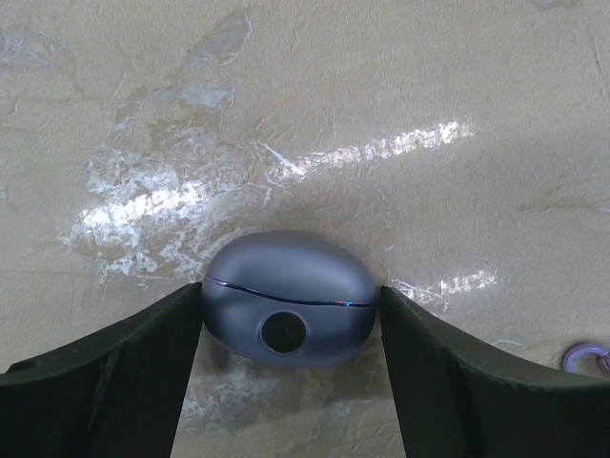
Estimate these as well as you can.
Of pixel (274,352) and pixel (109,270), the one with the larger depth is pixel (109,270).
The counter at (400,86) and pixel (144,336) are thirteen centimetres apart.
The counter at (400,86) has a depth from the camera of fifteen centimetres.
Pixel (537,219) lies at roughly fifteen centimetres from the camera.
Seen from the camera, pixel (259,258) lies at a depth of thirteen centimetres.
